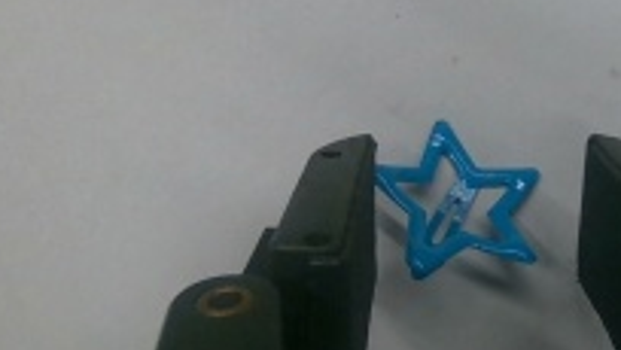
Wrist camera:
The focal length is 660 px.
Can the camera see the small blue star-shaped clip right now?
Yes
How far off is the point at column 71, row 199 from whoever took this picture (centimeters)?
13 cm
